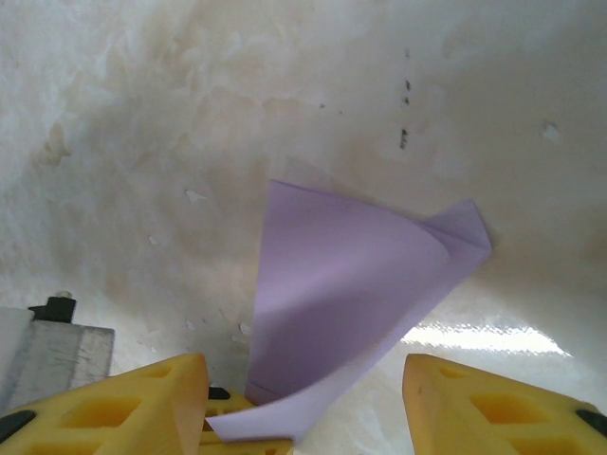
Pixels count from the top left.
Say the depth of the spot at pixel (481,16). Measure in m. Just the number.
0.100
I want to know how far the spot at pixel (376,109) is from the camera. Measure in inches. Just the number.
4.8
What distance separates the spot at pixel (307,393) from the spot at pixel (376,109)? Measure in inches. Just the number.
4.7
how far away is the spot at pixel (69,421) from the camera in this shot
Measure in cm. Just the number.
6.3
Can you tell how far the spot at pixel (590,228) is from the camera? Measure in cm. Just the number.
9.5
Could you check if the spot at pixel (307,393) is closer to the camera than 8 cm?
no
